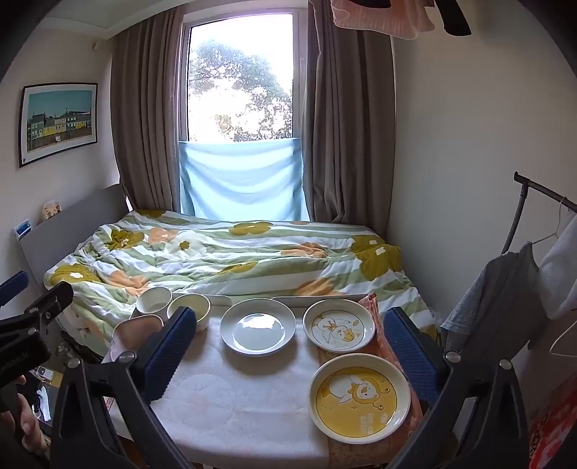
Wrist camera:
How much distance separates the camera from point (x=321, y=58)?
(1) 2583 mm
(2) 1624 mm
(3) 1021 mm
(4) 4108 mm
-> (3)
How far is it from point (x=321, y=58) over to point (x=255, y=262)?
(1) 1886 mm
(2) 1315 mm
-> (2)
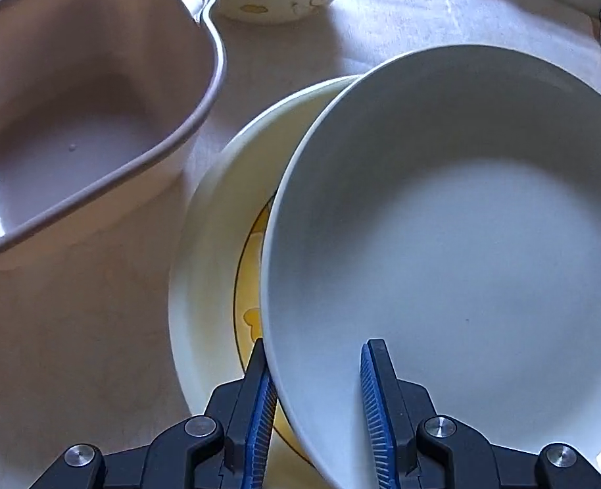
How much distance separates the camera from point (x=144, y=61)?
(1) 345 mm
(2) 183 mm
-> (2)
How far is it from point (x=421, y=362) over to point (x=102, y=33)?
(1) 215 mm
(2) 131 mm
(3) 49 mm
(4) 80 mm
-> (1)
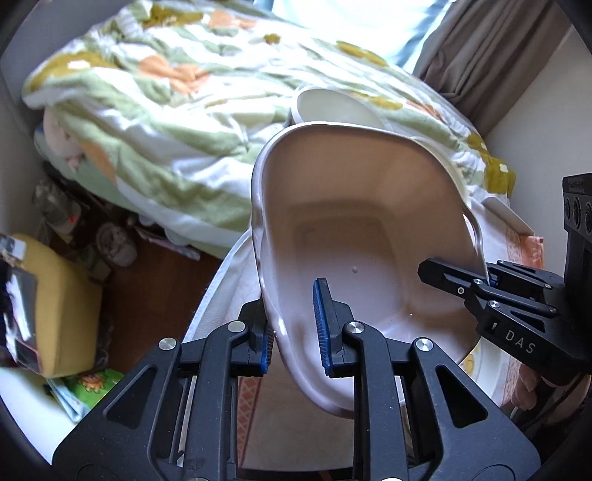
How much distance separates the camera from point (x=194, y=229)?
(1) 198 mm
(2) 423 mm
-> (2)
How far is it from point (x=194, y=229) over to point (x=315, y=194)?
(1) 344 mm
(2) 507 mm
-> (1)
